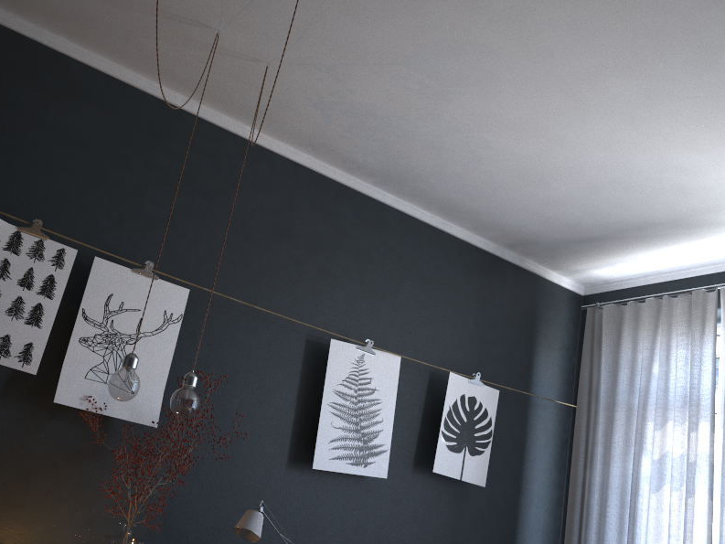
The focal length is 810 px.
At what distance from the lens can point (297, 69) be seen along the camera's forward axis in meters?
3.58

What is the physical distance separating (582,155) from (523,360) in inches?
66.8

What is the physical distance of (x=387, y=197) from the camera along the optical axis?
4.66 m

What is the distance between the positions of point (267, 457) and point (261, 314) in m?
0.70

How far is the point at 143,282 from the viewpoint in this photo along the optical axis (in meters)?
3.64

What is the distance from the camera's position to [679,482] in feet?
14.3

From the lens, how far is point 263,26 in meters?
3.32

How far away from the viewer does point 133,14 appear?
3.40 m

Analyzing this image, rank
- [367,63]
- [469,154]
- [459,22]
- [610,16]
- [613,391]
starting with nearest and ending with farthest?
[610,16]
[459,22]
[367,63]
[469,154]
[613,391]

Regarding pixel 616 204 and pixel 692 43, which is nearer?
pixel 692 43

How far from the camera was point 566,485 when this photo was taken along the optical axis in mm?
5167

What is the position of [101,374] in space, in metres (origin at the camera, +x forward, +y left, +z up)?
(3.47, 1.11, -0.44)

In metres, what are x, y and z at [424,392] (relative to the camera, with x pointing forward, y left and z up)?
(4.62, -0.35, -0.69)

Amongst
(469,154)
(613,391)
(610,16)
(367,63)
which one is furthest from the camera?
(613,391)

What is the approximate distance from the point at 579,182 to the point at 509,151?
447mm

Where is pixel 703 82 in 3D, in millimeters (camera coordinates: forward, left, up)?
(3150, -1335, 741)

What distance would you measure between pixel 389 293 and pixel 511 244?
96 centimetres

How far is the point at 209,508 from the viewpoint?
376cm

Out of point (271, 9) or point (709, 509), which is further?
point (709, 509)

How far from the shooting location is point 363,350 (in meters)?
4.29

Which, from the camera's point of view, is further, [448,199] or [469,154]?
[448,199]

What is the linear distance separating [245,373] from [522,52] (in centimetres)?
198

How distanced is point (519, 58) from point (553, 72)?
0.52 ft
